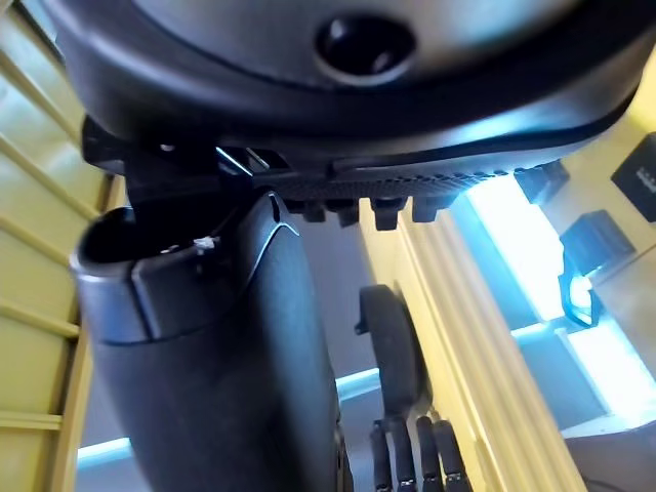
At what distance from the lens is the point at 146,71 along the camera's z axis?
0.05 m

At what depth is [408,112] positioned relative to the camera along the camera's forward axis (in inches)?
2.06

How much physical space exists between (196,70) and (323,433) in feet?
0.28

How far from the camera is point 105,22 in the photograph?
0.04m

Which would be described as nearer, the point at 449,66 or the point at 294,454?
the point at 449,66

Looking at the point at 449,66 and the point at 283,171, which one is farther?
the point at 283,171

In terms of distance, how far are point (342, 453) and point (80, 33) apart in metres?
0.13

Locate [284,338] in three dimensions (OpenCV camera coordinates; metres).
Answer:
(-0.010, 0.018, 0.064)

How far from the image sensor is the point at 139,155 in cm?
6.3

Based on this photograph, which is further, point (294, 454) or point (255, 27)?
point (294, 454)

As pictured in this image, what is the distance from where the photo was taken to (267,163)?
6.9 centimetres

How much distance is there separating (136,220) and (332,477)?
0.09m

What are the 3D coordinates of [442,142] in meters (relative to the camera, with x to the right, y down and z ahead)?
(0.020, -0.020, 0.058)

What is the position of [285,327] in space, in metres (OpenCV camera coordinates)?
(-0.010, 0.016, 0.065)

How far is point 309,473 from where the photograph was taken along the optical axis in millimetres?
74

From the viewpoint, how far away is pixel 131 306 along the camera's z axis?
0.05 metres

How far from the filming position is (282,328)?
0.208 feet

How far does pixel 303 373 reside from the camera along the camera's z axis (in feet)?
0.23

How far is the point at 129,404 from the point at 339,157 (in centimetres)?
5.9

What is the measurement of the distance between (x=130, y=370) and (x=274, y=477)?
0.127 ft

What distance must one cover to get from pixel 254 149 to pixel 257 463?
0.06 metres
